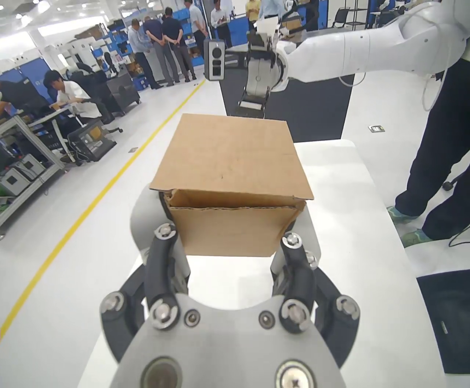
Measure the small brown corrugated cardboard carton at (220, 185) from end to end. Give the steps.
Actual size ≈ 8.1 cm
Endpoints: (151, 182), (311, 191)
Size in pixels = √((311 - 151)² + (191 - 182)²) = 160 px
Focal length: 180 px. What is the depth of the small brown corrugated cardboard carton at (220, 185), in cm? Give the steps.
Distance from the camera = focal length × actual size / size in pixels = 180 × 8.1 / 160 = 9.1 cm
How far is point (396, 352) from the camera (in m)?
0.22
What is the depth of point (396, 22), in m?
0.30
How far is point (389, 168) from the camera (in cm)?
130.3
